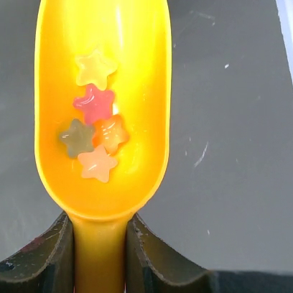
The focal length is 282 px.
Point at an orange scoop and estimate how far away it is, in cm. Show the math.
Position in the image: (141, 136)
Endpoints: (39, 172), (163, 172)
Size in the image = 163 - 39 = 124 px
Physical size ≈ 5.2 cm
Depth = focal length · physical size / size in the image = 282 · 5.2 / 124 = 11.8 cm
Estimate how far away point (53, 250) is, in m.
0.091
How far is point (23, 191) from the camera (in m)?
0.341
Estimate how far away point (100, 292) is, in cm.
11.7
